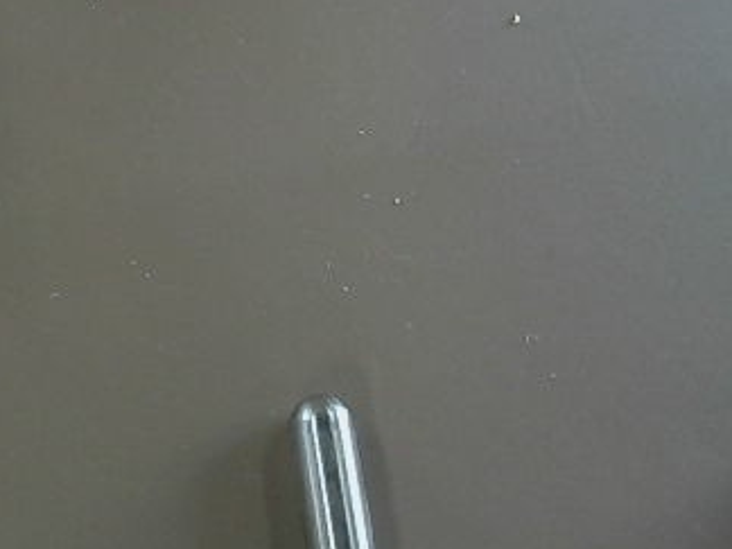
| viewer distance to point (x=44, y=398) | 38 cm |
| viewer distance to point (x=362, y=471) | 40 cm |
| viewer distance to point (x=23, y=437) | 37 cm |
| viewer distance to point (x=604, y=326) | 44 cm |
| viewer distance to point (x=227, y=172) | 41 cm |
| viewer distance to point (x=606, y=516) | 42 cm |
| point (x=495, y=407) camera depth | 42 cm |
